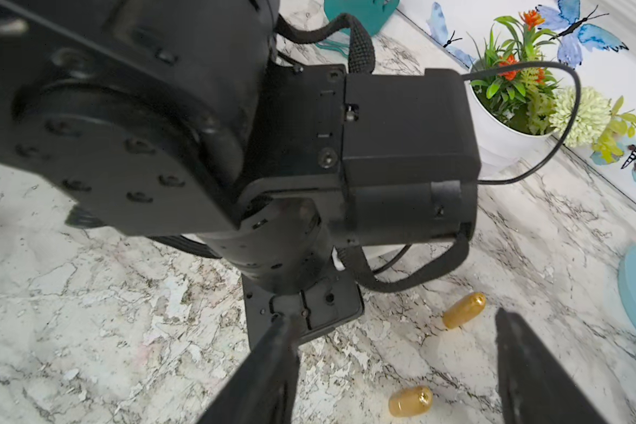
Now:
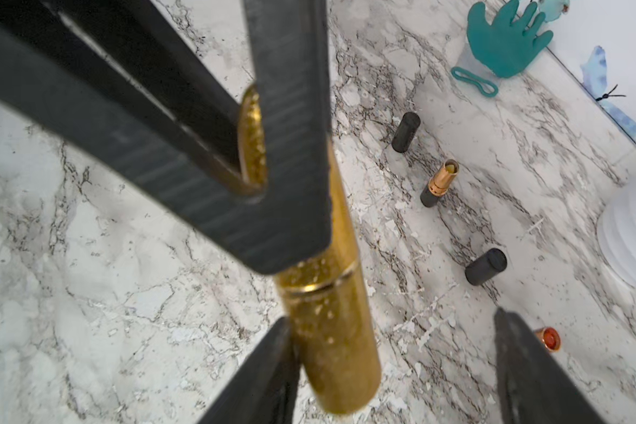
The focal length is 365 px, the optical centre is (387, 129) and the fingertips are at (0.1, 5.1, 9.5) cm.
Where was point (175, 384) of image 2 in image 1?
[95, 335]
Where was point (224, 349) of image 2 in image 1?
[136, 298]
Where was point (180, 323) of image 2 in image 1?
[88, 290]
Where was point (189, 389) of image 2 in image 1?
[109, 335]
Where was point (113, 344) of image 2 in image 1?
[23, 322]
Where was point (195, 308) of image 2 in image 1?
[101, 275]
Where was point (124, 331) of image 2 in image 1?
[33, 309]
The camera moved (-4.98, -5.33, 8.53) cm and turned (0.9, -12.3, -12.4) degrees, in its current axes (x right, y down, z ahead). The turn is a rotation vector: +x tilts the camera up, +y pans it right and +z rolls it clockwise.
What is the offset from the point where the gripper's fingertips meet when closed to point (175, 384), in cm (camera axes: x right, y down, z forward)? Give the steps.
Match in image 1: (95, 335)
Lens distortion: small
Corrected for the turn = (95, 335) rotated by (-0.9, 12.3, 12.4) degrees = (173, 262)
Shift in y = 262 - 384 = -122 px
Pixels from centre = 262 - 129 = 133 px
Depth = (focal length · move down - pixels from centre · move ahead) / shift = (365 · (-5.33) - 133 · 8.53) / (-122) = (-1945.45 - 1134.49) / (-122) = -3079.94 / (-122) = 25.2 cm
Right of the camera ≈ -14.7 cm
Down from the camera ≈ 16.4 cm
From the fingertips = (right, down, depth) - fingertips = (-14.7, 16.4, 25.2) - (0.1, 5.1, 9.5) = (-14.8, 11.3, 15.7) cm
Between the fingers? no
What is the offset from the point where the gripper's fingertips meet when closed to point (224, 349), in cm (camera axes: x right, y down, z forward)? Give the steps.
Match in image 1: (136, 298)
Lens distortion: small
Corrected for the turn = (136, 298) rotated by (-0.9, 12.3, 12.4) degrees = (210, 241)
Shift in y = 241 - 349 = -108 px
Pixels from centre = 241 - 129 = 112 px
Depth = (focal length · move down - pixels from centre · move ahead) / shift = (365 · (-5.33) - 112 · 8.53) / (-108) = (-1945.45 - 955.36) / (-108) = -2900.81 / (-108) = 26.9 cm
Right of the camera ≈ -12.1 cm
Down from the camera ≈ 15.1 cm
From the fingertips = (right, down, depth) - fingertips = (-12.1, 15.1, 26.9) - (0.1, 5.1, 9.5) = (-12.2, 10.0, 17.4) cm
Between the fingers? no
